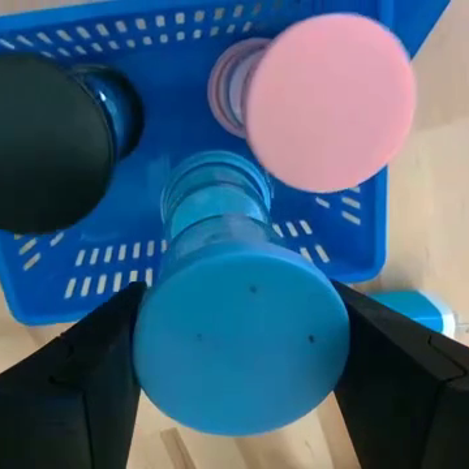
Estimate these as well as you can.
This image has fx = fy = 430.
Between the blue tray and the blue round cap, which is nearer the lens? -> The nearer to the camera, of the blue round cap and the blue tray, is the blue round cap.
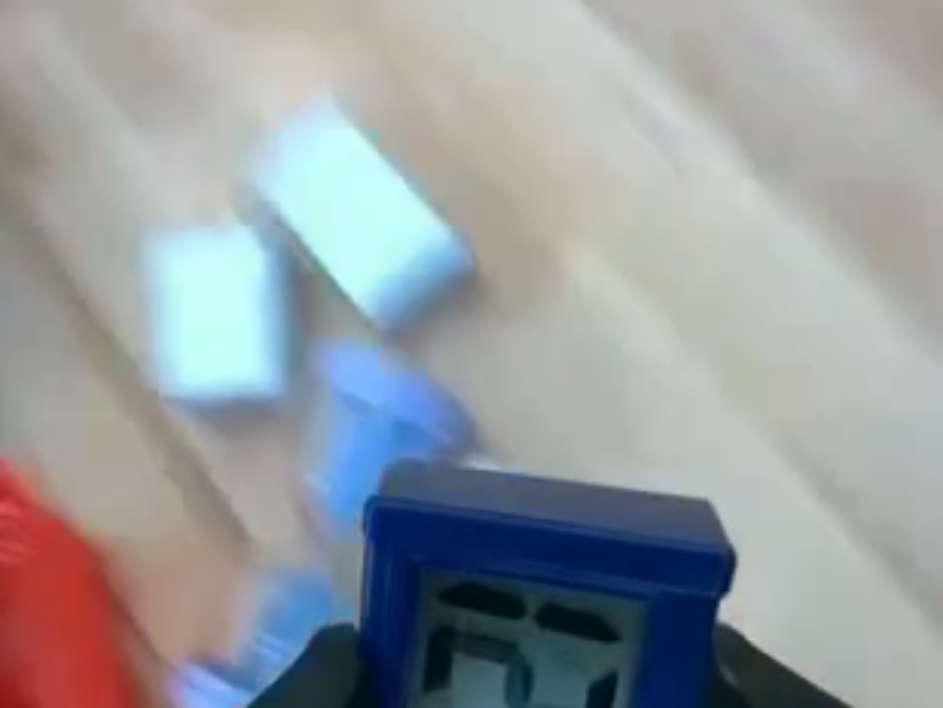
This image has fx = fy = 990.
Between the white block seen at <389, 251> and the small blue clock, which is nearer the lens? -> The nearer to the camera, of the small blue clock and the white block seen at <389, 251>, is the small blue clock.
